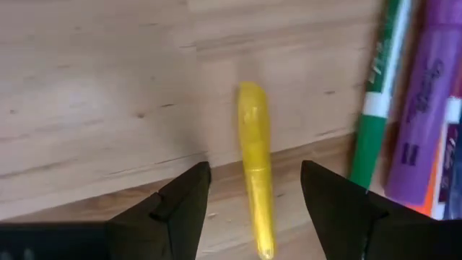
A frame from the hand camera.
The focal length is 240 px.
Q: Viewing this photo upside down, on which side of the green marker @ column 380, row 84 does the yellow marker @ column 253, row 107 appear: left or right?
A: right
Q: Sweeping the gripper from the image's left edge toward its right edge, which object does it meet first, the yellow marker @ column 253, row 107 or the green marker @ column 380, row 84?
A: the yellow marker
